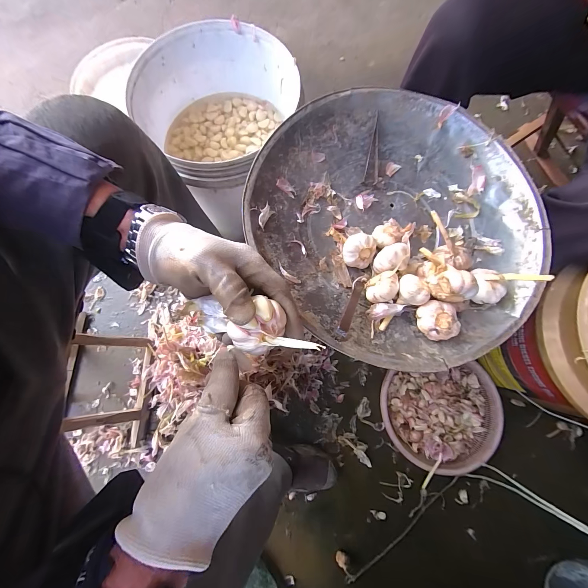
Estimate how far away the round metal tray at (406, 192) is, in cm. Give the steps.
Edge pixels: (243, 231), (550, 231)
True size ≈ 43.9 cm
Size in pixels = 550 − 243 = 307 px
Focal length ≈ 260 px
Depth = focal length × true size ÷ size in pixels = 260 × 43.9 ÷ 307 = 37.2 cm
